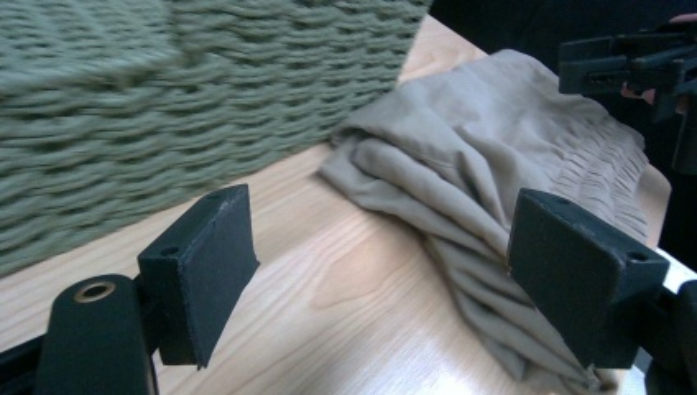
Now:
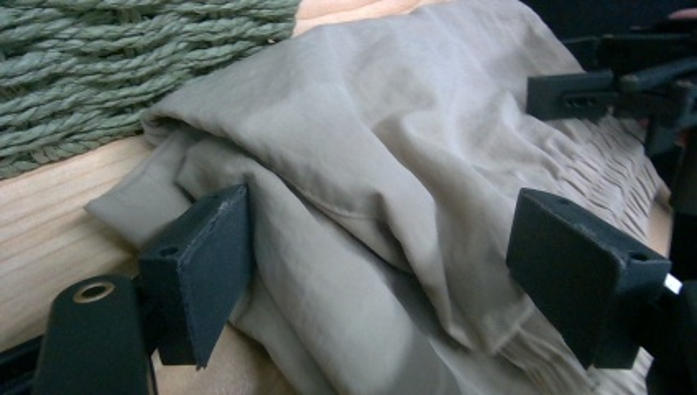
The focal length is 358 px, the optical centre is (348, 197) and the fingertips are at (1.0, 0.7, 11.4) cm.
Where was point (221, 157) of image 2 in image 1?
[378, 146]
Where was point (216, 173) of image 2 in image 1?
[375, 155]
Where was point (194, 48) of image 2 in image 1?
[356, 96]
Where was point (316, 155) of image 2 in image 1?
[429, 137]
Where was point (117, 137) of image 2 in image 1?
[317, 142]
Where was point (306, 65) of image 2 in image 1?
[409, 100]
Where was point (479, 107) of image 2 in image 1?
[506, 123]
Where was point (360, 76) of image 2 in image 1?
[434, 106]
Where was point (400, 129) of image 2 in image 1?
[464, 131]
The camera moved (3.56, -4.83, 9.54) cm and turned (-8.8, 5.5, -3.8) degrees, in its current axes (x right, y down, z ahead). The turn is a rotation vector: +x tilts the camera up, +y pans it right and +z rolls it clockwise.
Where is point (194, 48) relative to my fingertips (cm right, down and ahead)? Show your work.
Match in image 1: (356, 96)
Lens distortion: small
Corrected for the turn = (356, 96) rotated by (8.8, -5.5, 3.8) degrees = (330, 33)
Parallax in x = 330 - 194 = 136 px
Pixels from centre = 330 - 348 = -18 px
Depth = (focal length · move right - pixels from centre · move ahead) / parallax = (358 · 3.56 - (-18) · 9.54) / 136 = (1274.48 - (-171.72)) / 136 = 1446.2 / 136 = 10.6 cm
Right of the camera = (x - centre x) · depth / focal length = (194 - 348) · 10.6 / 358 = -4.6 cm
Down from the camera = (y - centre y) · depth / focal length = (48 - 197) · 10.6 / 358 = -4.4 cm
From the fingertips = (right, down, depth) - fingertips = (-4.6, -4.4, 10.6) - (1.0, 0.7, 11.4) = (-5.6, -5.1, -0.8) cm
Would the fingertips close on that exact spot? no
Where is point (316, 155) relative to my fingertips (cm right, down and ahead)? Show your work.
Match in image 1: (429, 137)
Lens distortion: small
Corrected for the turn = (429, 137) rotated by (8.8, -5.5, 3.8) degrees = (402, 85)
Parallax in x = 402 - 316 = 86 px
Pixels from centre = 402 - 348 = 54 px
Depth = (focal length · move right - pixels from centre · move ahead) / parallax = (358 · 3.56 - 54 · 9.54) / 86 = (1274.48 - 515.16) / 86 = 759.32 / 86 = 8.8 cm
Right of the camera = (x - centre x) · depth / focal length = (316 - 348) · 8.8 / 358 = -0.8 cm
Down from the camera = (y - centre y) · depth / focal length = (155 - 197) · 8.8 / 358 = -1.0 cm
From the fingertips = (right, down, depth) - fingertips = (-0.8, -1.0, 8.8) - (1.0, 0.7, 11.4) = (-1.8, -1.7, -2.6) cm
Would the fingertips close on that exact spot? no
